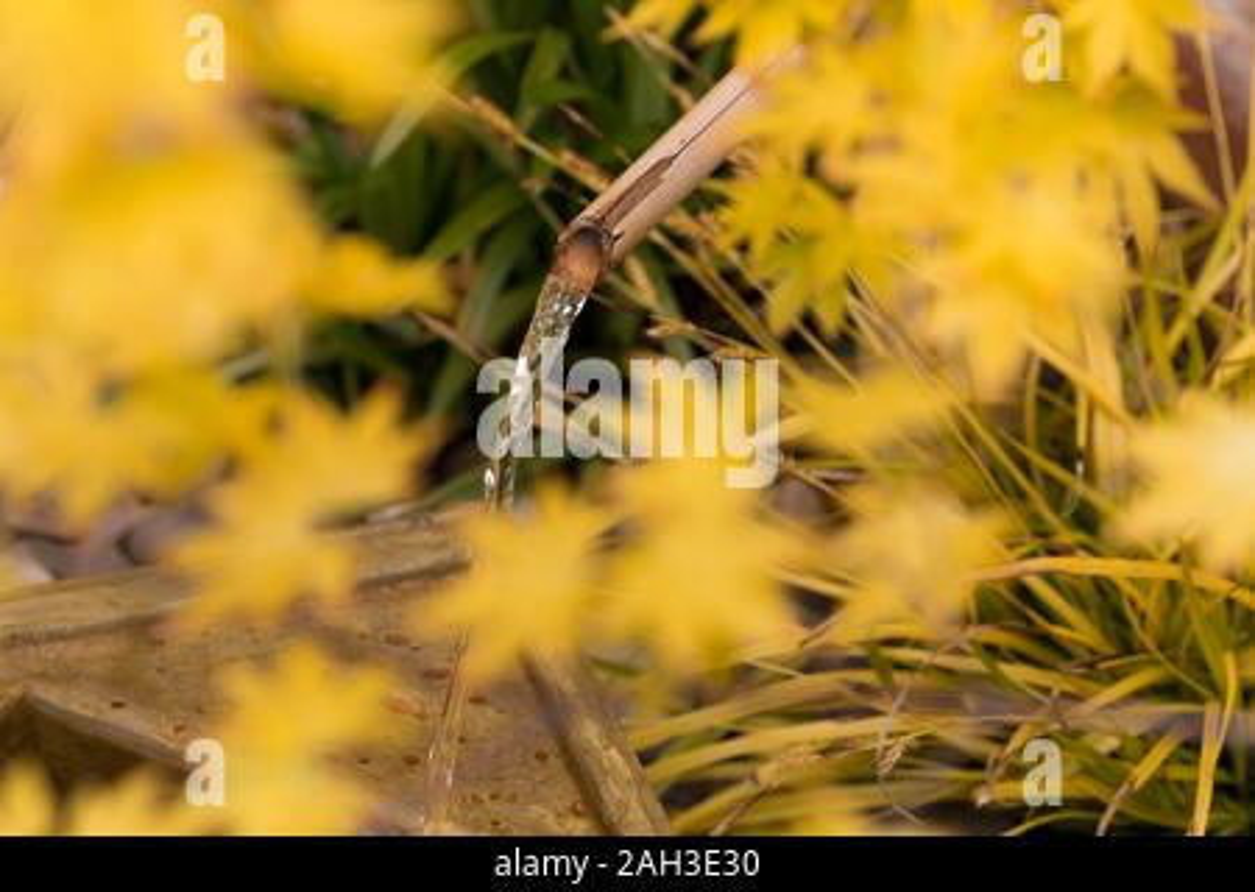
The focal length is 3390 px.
<question>What's the actual width across the bamboo pipe at (662, 177)? In meters, please. Answer in JSON.</question>
<answer>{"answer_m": 0.04}</answer>
<question>Camera distance of the bamboo pipe at (662, 177)? In meters, please. Answer in JSON.</question>
<answer>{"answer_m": 2.06}</answer>
